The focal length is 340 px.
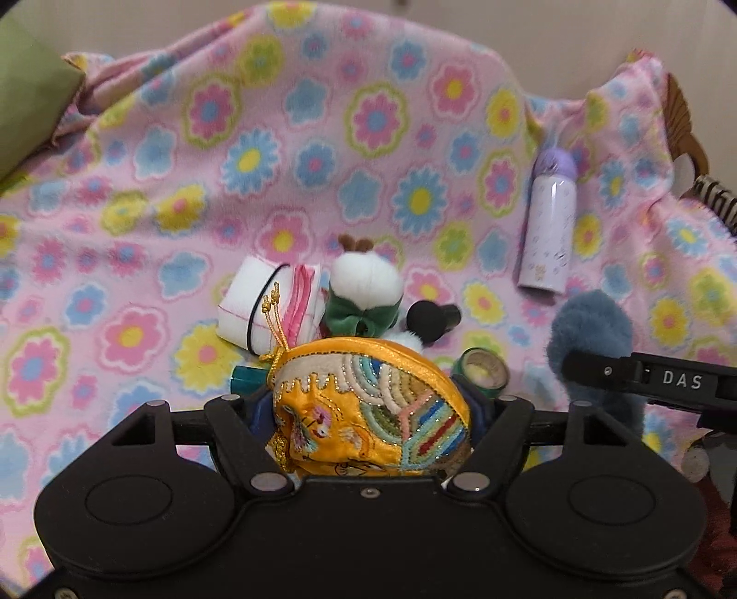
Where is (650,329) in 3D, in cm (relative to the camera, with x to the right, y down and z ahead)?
(33.1, 3.4, 30.8)

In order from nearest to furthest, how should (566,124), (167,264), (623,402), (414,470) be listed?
(414,470), (623,402), (167,264), (566,124)

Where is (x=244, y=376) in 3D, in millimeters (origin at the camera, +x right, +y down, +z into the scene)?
(-85, 50, 215)

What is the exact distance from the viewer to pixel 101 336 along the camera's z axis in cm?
21.1

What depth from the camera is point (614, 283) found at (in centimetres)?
36.3

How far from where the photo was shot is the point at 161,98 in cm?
26.6

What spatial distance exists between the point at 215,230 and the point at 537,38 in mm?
462

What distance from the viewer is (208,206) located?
12.11 inches

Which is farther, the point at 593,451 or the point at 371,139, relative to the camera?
the point at 371,139

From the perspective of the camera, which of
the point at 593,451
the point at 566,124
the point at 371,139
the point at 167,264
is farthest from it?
the point at 566,124

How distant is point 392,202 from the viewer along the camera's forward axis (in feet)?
1.19

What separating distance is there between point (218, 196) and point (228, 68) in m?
0.14

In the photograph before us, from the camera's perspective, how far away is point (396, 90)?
315mm

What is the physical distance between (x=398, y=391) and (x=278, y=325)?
140mm

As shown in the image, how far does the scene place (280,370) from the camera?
4.76 inches

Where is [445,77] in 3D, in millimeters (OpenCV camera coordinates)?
(81, -245, 314)

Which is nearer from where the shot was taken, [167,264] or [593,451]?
[593,451]

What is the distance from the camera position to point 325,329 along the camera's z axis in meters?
0.26

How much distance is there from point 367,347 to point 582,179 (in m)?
0.44

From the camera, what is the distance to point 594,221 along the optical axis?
0.39 metres

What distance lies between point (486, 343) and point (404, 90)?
0.28 m

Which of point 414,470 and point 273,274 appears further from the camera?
point 273,274

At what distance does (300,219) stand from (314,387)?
267 millimetres
